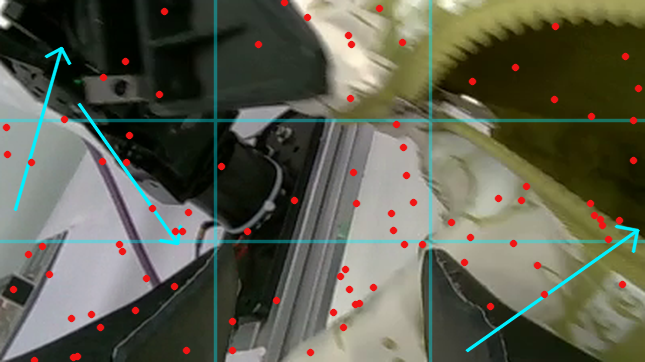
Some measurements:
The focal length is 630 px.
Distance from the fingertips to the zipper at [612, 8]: 8 cm.
